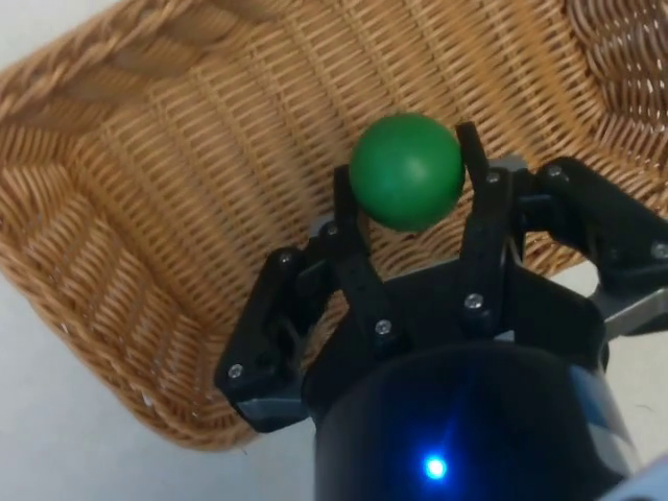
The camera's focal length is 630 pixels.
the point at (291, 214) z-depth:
13.0 inches
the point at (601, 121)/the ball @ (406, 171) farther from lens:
The point at (601, 121)
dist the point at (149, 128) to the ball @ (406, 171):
6.3 inches
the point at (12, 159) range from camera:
10.8 inches
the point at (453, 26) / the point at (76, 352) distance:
9.0 inches
